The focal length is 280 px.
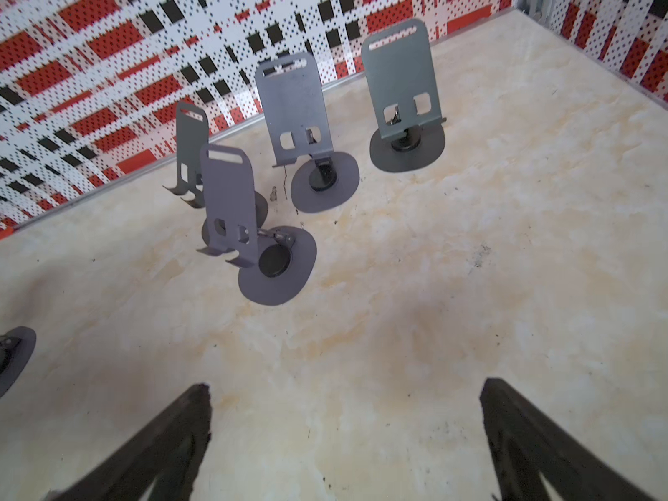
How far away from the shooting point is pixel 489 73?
32.1 cm

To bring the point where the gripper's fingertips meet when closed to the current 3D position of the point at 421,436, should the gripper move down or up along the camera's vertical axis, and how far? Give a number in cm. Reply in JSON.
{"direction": "down", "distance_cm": 6.5}

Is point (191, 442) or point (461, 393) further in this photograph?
point (461, 393)

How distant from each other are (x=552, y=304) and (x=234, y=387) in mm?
254

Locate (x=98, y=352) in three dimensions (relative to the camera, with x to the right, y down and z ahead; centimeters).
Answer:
(-24.7, 10.0, 31.0)

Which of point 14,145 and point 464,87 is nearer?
point 464,87

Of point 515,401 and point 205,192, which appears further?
point 205,192

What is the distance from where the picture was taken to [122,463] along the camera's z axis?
6.6 cm

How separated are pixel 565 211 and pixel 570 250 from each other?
0.035m

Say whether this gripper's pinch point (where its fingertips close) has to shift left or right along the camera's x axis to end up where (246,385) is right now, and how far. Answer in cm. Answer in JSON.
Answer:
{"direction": "left", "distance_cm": 7.5}

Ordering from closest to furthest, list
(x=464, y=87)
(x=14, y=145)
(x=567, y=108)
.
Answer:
1. (x=567, y=108)
2. (x=464, y=87)
3. (x=14, y=145)

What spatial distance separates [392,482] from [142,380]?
0.239 m

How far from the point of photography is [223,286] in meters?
0.299

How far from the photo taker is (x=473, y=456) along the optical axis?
0.171m

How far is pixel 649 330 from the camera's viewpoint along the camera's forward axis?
0.553 feet

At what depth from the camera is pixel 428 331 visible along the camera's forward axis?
0.696 ft

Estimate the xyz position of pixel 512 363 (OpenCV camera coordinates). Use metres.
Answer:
(0.121, 0.071, 0.185)

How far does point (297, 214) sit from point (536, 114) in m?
0.265

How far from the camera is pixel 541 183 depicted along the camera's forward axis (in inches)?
9.34

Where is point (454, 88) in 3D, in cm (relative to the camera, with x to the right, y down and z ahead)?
(14.6, -18.3, 32.7)

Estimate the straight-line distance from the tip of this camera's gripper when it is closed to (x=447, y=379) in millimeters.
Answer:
129

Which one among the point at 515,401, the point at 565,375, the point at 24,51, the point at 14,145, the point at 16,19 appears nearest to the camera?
the point at 515,401

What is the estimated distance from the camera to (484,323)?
20.2 cm

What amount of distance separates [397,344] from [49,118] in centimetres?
58.3

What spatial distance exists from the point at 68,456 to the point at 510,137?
495 mm

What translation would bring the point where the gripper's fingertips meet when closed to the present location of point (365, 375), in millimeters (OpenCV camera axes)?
(21, 40, 117)

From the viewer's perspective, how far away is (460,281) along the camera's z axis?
22.1cm
